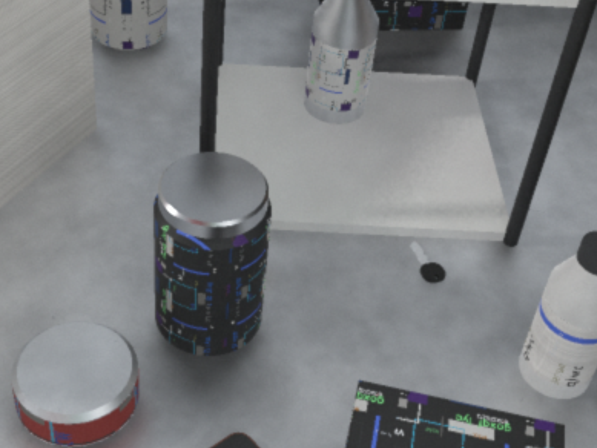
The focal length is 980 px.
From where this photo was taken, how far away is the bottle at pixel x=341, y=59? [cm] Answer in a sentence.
In this image, the depth of the bottle at pixel x=341, y=59 is roughly 87 cm.
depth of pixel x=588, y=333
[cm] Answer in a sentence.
The camera's distance to pixel x=588, y=333 comes out to 67 cm.
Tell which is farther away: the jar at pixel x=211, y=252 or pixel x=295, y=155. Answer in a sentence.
Seen from the camera, of the jar at pixel x=211, y=252 and pixel x=295, y=155 the further one is pixel x=295, y=155.
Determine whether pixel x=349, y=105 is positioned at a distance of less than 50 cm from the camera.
no
